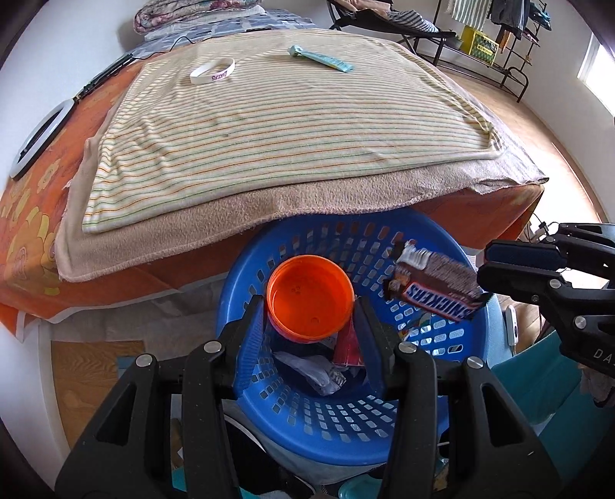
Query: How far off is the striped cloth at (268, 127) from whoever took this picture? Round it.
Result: I'd estimate 19 centimetres.
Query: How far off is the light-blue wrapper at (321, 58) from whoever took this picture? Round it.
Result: I'd estimate 26 centimetres.
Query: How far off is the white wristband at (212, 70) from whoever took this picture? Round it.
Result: I'd estimate 25 centimetres.
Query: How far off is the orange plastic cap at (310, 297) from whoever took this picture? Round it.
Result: I'd estimate 13 centimetres.
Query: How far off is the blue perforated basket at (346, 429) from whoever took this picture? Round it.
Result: I'd estimate 18 centimetres.
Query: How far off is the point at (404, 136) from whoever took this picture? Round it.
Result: I'd estimate 20 centimetres.
